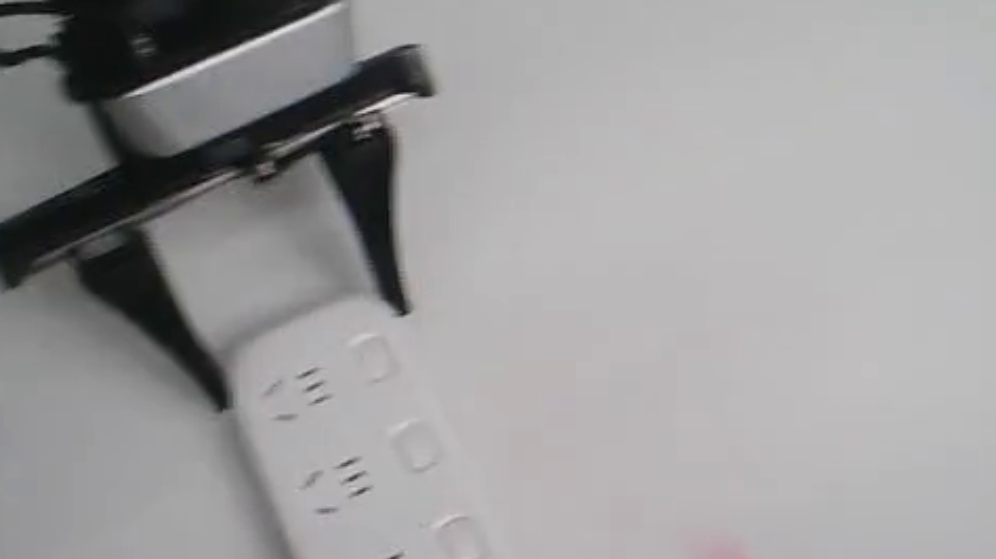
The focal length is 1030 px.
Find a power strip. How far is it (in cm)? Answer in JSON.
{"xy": [396, 541], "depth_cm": 38.0}
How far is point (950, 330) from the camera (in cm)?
43.7
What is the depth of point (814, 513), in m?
0.411
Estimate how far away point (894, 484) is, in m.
0.414
